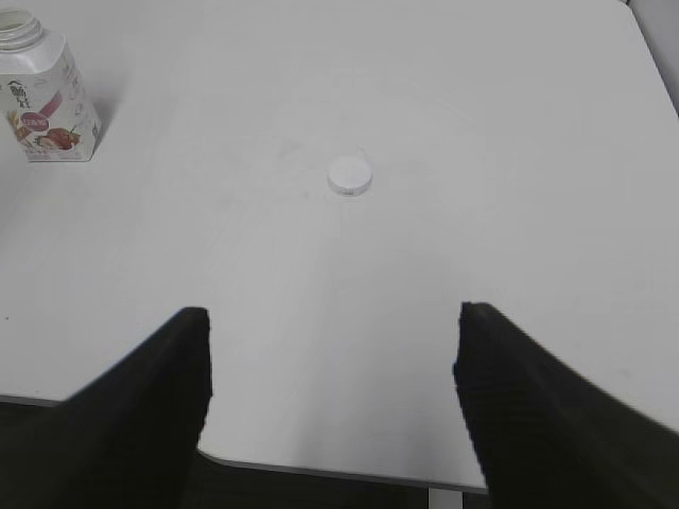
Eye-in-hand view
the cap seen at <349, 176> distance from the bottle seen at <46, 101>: 9.6 inches
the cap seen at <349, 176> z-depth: 18.0 inches
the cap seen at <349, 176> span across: 1.6 inches
